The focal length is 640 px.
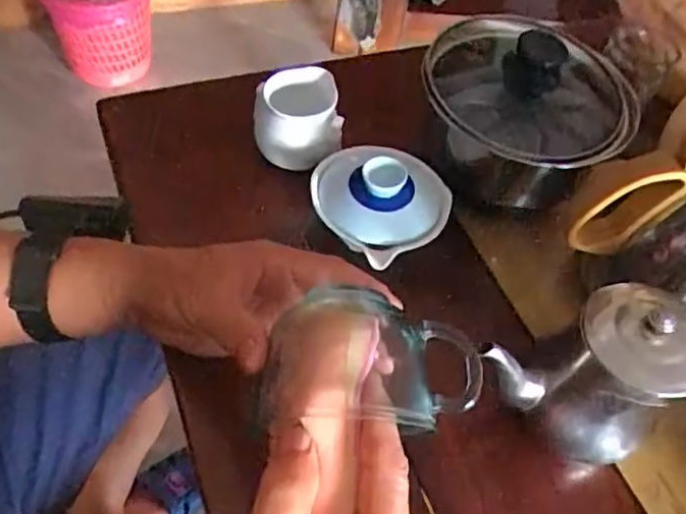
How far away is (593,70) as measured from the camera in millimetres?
536

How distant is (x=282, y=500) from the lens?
0.289 m

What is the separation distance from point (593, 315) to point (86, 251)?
0.320 metres

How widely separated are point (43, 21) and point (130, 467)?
1.000 meters

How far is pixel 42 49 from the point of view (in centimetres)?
145.5

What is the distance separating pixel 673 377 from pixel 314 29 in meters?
1.487

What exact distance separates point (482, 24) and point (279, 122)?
0.198m

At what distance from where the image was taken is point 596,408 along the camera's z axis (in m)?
0.374

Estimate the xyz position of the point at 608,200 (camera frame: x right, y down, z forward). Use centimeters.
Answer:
(16.8, -3.7, 41.5)

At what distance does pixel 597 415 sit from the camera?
0.377 meters

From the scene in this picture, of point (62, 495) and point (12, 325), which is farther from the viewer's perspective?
point (62, 495)

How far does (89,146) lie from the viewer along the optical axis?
1493 mm

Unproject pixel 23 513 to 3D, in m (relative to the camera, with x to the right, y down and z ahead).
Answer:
(-0.284, 0.228, 0.563)

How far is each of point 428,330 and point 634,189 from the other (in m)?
0.171

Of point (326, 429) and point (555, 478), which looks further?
point (555, 478)

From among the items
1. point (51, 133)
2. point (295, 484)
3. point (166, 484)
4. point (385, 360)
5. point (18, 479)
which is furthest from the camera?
point (51, 133)

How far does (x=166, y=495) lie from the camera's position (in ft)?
3.303

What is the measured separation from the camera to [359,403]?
307 mm

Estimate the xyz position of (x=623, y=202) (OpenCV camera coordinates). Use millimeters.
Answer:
(179, -36, 419)

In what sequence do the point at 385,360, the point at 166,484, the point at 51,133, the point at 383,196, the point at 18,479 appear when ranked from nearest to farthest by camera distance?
the point at 385,360 → the point at 383,196 → the point at 18,479 → the point at 166,484 → the point at 51,133

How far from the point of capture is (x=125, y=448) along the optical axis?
0.753 meters

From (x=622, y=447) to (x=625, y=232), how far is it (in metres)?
0.142

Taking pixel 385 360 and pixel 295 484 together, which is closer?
pixel 295 484
